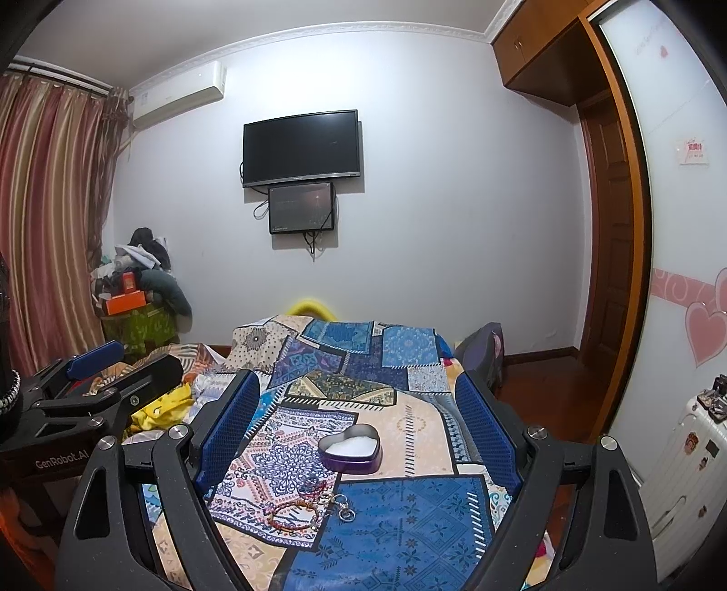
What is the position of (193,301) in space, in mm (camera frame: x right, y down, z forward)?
(-1158, 1, 1790)

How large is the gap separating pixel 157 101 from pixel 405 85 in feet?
6.065

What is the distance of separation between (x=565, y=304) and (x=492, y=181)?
1.083 meters

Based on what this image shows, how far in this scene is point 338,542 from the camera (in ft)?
0.758

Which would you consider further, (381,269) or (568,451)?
(381,269)

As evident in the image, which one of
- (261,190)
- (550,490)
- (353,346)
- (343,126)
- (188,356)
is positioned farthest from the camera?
(261,190)

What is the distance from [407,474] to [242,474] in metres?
0.239

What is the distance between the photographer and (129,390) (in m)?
0.097

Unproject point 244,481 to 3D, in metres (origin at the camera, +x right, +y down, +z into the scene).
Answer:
(-0.156, 0.256, 0.317)

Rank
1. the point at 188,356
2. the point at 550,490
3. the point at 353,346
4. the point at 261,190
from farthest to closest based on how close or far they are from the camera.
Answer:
the point at 261,190, the point at 188,356, the point at 353,346, the point at 550,490

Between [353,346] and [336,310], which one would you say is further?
[336,310]

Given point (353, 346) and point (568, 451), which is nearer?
point (568, 451)

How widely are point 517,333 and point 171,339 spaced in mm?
2510

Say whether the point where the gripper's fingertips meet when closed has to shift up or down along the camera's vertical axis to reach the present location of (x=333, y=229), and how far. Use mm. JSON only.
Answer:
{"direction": "up", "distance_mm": 466}

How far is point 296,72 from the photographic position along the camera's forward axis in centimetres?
141.3

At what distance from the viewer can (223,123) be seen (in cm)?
151.1

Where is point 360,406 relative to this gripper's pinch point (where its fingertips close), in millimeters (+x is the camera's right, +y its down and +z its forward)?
(11, 181, 426)

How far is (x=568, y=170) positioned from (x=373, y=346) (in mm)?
1952

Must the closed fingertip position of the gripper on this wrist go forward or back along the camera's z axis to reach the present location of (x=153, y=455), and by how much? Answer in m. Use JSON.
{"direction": "back", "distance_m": 0.066}

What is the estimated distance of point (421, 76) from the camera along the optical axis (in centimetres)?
139.0

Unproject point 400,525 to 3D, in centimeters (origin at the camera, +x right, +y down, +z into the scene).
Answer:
(5.4, 26.4, 25.0)

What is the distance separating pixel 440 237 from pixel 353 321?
0.756m

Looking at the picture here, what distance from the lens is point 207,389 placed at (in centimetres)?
75.4

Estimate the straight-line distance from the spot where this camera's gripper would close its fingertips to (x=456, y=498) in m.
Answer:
0.290

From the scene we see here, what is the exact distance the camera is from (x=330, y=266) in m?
1.707

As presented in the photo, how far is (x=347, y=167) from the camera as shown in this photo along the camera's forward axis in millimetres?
1502

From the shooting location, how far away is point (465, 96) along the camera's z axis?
1.407m
